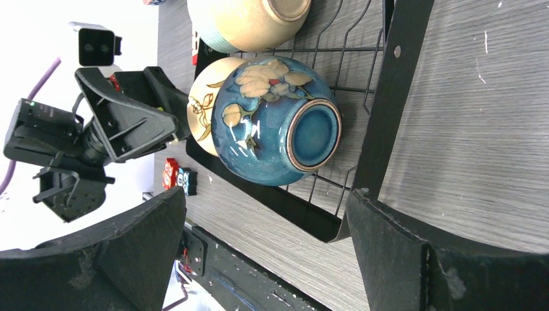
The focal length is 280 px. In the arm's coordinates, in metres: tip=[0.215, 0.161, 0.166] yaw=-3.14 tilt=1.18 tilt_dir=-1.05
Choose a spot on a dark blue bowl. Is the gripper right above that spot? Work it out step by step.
Dark blue bowl: pixel (272, 129)
Where the gripper would land: (400, 185)
Error right in the picture ≈ -0.045 m
Error up in the picture ≈ 0.043 m
Picture right, in the arm's axes = (cos(yaw), sin(yaw)) = (cos(-3.14), sin(-3.14)) = (-1.000, -0.002)
Picture up, in the arm's axes = (-sin(yaw), cos(yaw)) = (0.002, -1.000)
Move = error right · picture right + error up · picture up = -0.045 · (-1.000, -0.002) + 0.043 · (0.002, -1.000) = (0.045, -0.043) m
Target = tip + move = (0.215, 0.161) + (0.045, -0.043) = (0.260, 0.118) m
Distance to move = √(0.045² + (-0.043)²) = 0.062 m
Lined up (within 0.02 m)? 0.062 ≥ 0.02, so no
